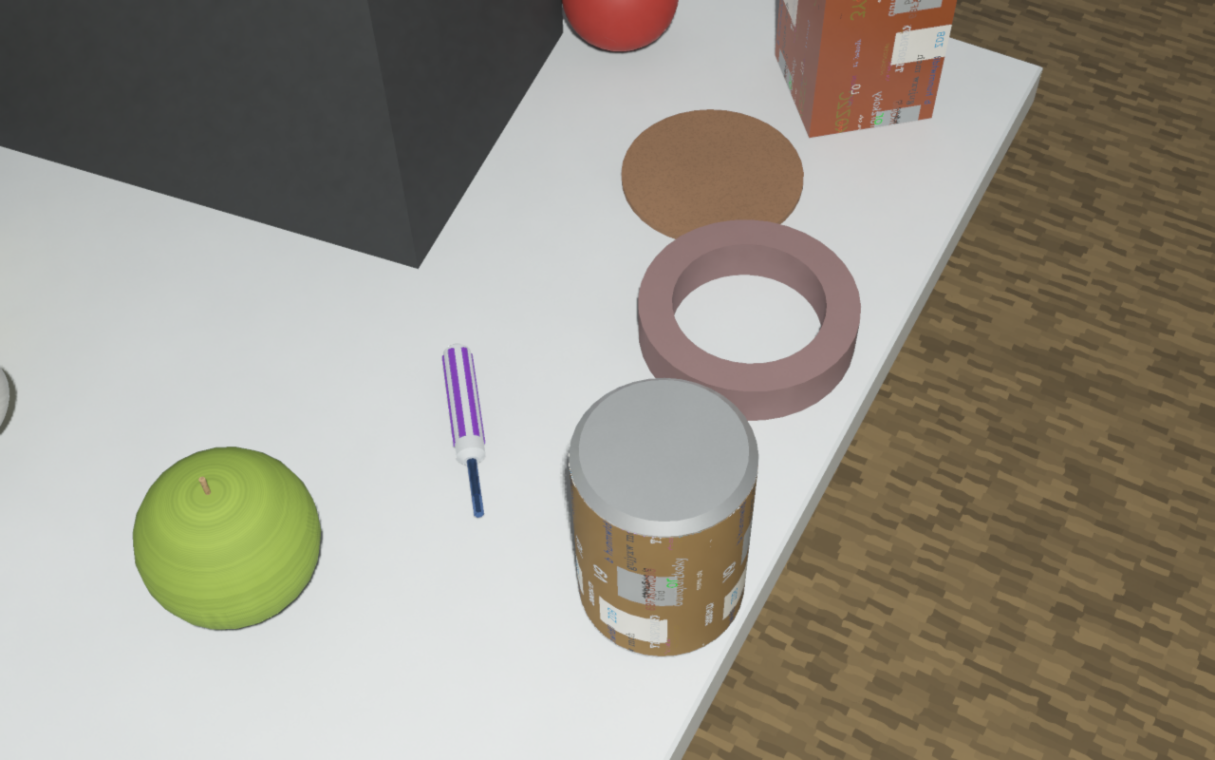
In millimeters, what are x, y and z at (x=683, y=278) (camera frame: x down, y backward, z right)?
(-51, -741, 39)

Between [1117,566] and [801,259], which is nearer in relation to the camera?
[801,259]

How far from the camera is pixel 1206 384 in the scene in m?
1.830

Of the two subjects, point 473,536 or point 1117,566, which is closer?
point 473,536

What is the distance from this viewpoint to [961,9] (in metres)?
2.263

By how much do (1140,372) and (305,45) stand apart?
4.703ft

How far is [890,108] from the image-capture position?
81.6 centimetres

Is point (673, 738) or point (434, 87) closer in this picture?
point (673, 738)

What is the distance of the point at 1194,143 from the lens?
2080 mm

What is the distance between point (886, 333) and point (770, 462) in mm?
99

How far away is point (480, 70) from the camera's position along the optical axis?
2.537 feet

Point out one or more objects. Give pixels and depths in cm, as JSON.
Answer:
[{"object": "screwdriver", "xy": [465, 415], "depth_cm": 69.6}, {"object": "can", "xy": [663, 514], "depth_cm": 55.0}]

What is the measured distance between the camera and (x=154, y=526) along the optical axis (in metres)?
0.603

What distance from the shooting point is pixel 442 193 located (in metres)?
0.772

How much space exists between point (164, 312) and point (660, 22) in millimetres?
320

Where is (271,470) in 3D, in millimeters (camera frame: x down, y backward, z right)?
(38, -621, -142)

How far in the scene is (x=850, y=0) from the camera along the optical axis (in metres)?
0.747

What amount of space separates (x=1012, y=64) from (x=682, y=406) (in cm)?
39.6
